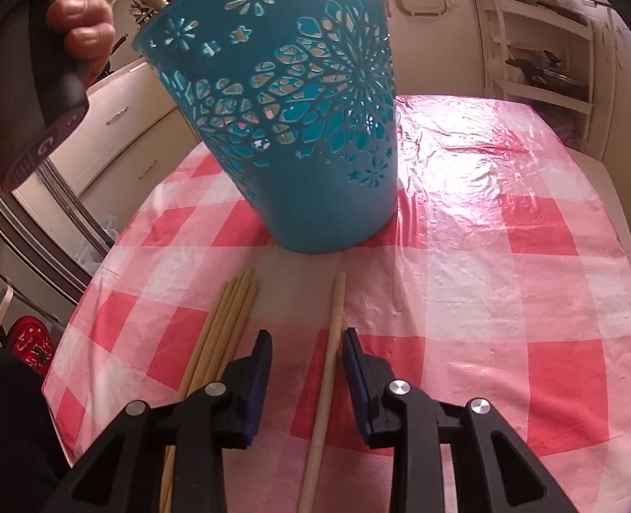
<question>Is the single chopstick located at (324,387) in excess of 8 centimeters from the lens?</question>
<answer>yes</answer>
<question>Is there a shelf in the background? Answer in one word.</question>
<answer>Yes</answer>
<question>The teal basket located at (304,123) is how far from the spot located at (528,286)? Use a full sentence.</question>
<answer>The distance of the spot located at (528,286) from the teal basket located at (304,123) is about 14.0 centimeters.</answer>
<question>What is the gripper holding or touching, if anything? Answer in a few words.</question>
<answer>Possibly touching a thin wooden stick</answer>
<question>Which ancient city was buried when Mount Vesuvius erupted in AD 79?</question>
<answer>The Roman city of Pompeii was buried by the eruption.</answer>
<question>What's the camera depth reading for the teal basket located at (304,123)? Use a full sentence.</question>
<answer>The teal basket located at (304,123) appears at a camera distance of 10.1 centimeters.</answer>
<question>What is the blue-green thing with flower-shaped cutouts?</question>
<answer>It is a teal plastic basket with a cut-out floral pattern.</answer>
